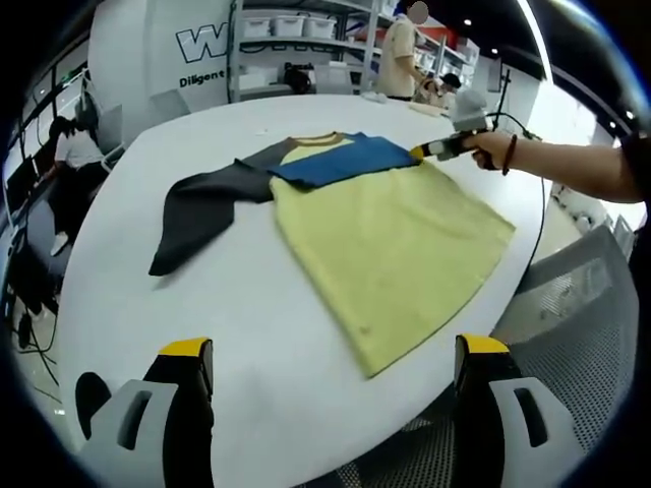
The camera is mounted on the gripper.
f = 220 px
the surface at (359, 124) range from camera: 57.9 centimeters.
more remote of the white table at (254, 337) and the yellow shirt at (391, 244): The yellow shirt.
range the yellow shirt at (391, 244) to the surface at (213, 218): 22.0 centimeters.
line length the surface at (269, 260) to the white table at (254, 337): 8.0 centimeters.
